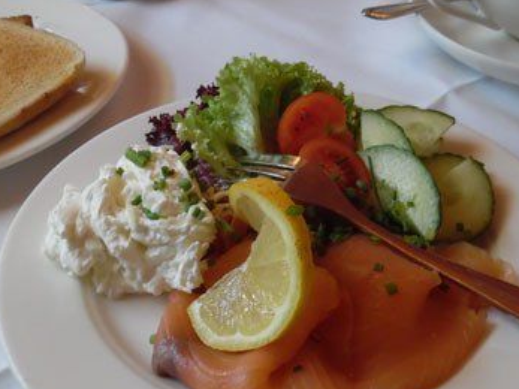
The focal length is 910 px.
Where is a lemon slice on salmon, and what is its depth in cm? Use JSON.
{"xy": [259, 276], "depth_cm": 34.1}
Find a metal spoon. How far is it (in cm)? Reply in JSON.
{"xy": [401, 8], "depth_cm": 51.9}
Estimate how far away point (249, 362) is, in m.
0.32
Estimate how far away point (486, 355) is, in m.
0.32
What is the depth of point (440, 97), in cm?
49.2
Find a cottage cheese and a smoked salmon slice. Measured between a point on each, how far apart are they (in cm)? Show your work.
Cottage cheese: at (133, 229), depth ~ 36.6 cm
Smoked salmon slice: at (335, 340), depth ~ 33.6 cm
Difference in the image plane ~ 8.8 cm
Depth difference = 36.6 - 33.6 = 3.0 cm
Total distance = sqrt(difference in the image plane**2 + depth difference**2) = sqrt(8.8**2 + 3.0**2) = 9.3 cm
